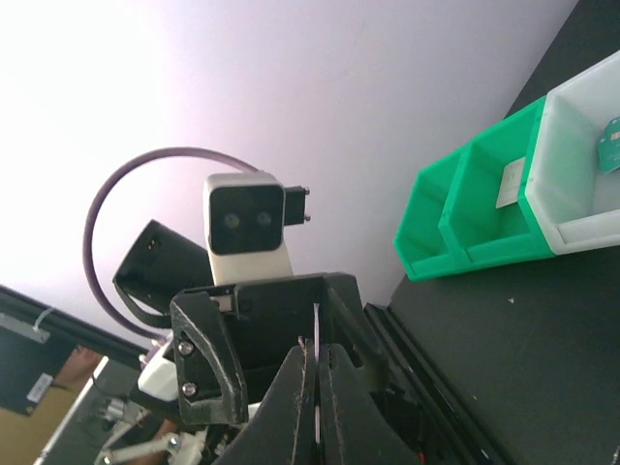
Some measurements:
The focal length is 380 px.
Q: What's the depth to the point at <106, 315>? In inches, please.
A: Approximately 27.2 inches.
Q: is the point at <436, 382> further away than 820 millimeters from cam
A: No.
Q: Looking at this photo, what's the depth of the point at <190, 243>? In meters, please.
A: Approximately 0.289 meters.
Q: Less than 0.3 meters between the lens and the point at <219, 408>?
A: Yes.
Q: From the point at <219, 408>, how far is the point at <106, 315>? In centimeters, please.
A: Approximately 62.1 centimeters.
